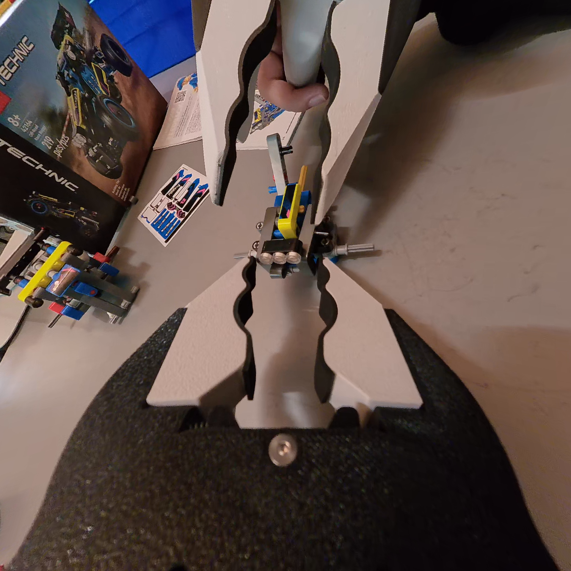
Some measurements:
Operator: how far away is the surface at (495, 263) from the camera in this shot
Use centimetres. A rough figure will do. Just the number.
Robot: 13
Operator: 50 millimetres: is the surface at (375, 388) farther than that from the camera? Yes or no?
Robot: Yes
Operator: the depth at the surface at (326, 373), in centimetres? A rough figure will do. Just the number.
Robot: 7
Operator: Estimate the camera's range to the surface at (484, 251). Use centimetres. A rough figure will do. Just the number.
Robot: 13
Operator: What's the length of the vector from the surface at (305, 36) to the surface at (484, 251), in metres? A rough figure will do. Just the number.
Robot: 0.16
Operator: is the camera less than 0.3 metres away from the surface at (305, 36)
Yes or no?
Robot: Yes
